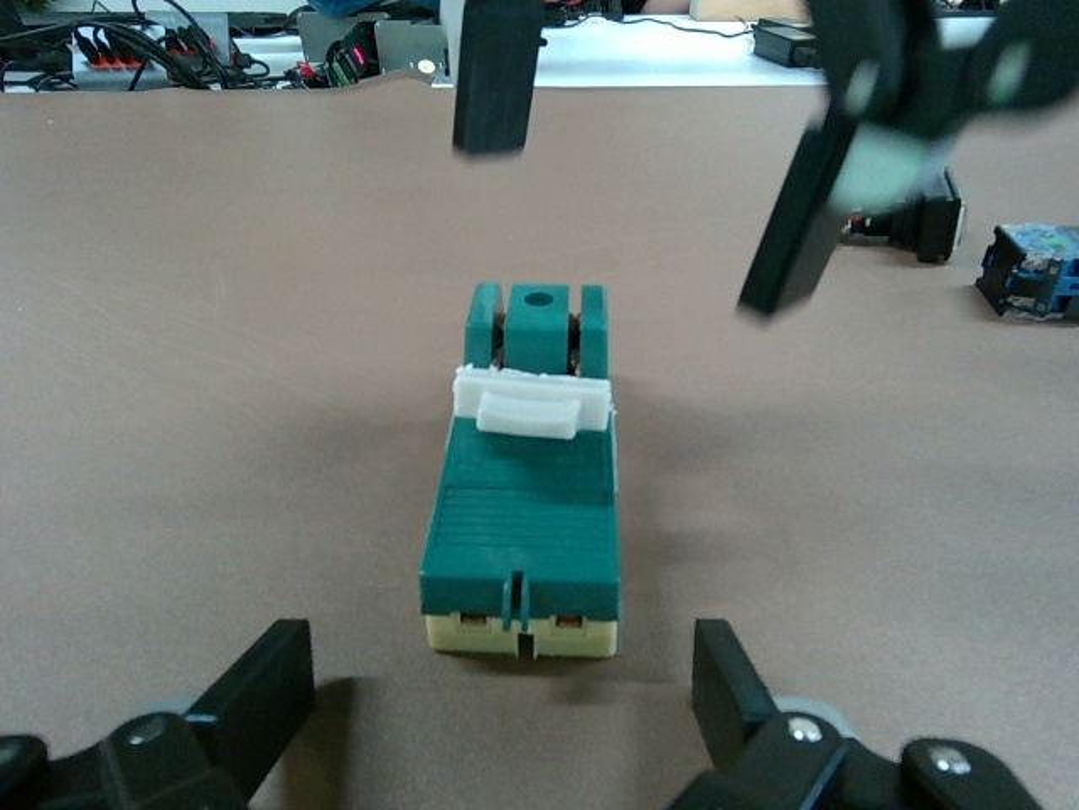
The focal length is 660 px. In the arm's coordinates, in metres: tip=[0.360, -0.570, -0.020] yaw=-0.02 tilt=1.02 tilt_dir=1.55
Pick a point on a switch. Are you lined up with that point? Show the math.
Switch: at (523, 522)
Going straight down, the gripper lands at: (503, 659)
Error right in the image: about 0.006 m
Error up in the image: about 0.009 m
Image right, in the arm's axes = (cos(yaw), sin(yaw)) = (cos(-0.02), sin(-0.02)) = (1.000, -0.020)
Image up, in the arm's axes = (-sin(yaw), cos(yaw)) = (0.020, 1.000)
Move = error right * image right + error up * image up = 0.006 * (1.000, -0.020) + 0.009 * (0.020, 1.000) = (0.006, 0.009) m
Target = tip + move = (0.360, -0.570) + (0.006, 0.009) = (0.366, -0.561) m
Distance to move = sqrt(0.006^2 + 0.009^2) = 0.011 m
Lined up (within 0.02 m)? 0.011 < 0.02, so yes
